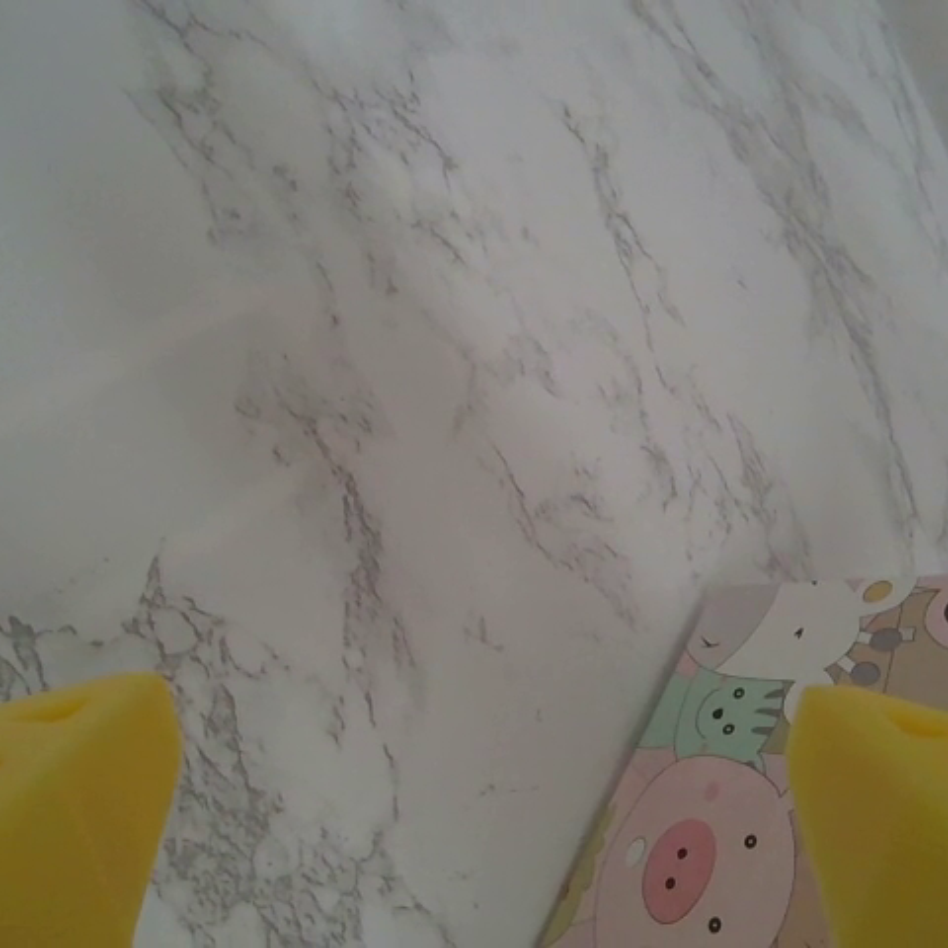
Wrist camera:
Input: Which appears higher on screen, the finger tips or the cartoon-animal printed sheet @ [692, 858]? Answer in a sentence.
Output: The finger tips are higher in the 2D image.
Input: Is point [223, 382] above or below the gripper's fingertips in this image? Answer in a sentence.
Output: Point [223, 382] appears above the gripper's fingertips in the image.
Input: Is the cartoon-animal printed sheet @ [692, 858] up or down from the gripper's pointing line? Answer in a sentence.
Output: For pointing at the cartoon-animal printed sheet @ [692, 858], the required vertical shift in the gripper frame is down.
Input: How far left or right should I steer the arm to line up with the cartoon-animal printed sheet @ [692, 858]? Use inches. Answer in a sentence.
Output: For the fingers to line up with the cartoon-animal printed sheet @ [692, 858], the hand should shift 2.3 inches to the right.
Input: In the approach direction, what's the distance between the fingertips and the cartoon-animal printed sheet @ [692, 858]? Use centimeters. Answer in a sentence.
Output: Depth-wise, along the approach, the cartoon-animal printed sheet @ [692, 858] lies in front of the fingers by 6.6 centimeters.
